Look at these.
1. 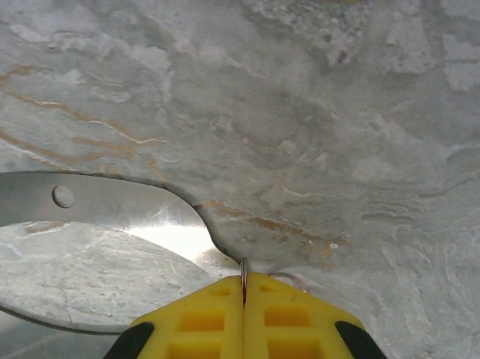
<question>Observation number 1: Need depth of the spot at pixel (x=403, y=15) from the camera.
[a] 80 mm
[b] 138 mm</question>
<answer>a</answer>
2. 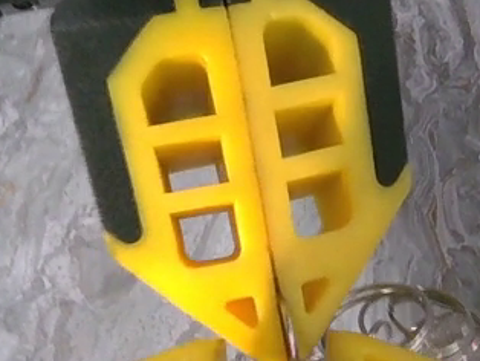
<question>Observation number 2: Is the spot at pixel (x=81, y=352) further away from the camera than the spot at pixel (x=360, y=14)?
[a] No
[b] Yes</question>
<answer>b</answer>
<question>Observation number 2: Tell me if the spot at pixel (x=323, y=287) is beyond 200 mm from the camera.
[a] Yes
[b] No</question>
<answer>b</answer>
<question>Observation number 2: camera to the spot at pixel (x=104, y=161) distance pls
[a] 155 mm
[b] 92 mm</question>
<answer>b</answer>
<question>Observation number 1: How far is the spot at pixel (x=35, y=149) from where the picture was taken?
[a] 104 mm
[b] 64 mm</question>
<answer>a</answer>
